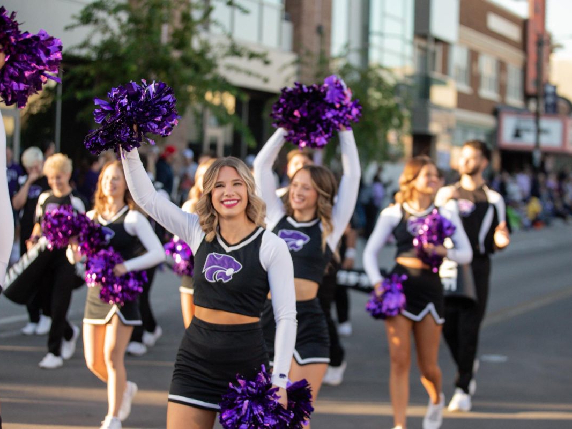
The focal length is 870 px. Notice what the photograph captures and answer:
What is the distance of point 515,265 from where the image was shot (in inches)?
658

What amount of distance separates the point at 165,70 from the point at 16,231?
339cm

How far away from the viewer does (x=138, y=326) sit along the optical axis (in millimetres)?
7962

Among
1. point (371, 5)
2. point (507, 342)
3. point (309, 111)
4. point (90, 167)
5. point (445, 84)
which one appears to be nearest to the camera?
point (309, 111)

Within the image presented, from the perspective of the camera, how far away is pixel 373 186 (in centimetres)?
1959

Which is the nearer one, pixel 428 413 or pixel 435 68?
pixel 428 413

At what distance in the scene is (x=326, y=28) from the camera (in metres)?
23.5

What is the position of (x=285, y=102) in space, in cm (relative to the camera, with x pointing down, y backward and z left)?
(-64, -495, 0)

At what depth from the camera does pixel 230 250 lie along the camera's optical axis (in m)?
3.68

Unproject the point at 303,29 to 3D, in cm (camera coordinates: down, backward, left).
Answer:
(-471, -2211, -44)

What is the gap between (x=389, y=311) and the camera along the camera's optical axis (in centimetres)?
554

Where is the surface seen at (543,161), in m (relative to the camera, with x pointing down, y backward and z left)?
(-2.59, -42.54, -12.62)

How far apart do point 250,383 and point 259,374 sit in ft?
0.21

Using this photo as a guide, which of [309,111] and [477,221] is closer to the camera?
[309,111]

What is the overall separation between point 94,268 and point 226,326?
6.97 feet

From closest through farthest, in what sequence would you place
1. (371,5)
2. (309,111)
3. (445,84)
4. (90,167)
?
1. (309,111)
2. (90,167)
3. (371,5)
4. (445,84)

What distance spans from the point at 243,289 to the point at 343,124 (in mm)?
1675

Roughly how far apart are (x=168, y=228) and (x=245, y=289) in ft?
1.64

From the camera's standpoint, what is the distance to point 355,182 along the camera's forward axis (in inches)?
198

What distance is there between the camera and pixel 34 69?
3.01 meters

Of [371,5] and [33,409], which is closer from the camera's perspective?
[33,409]

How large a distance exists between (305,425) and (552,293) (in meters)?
10.2

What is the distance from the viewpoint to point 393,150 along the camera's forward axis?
2389cm
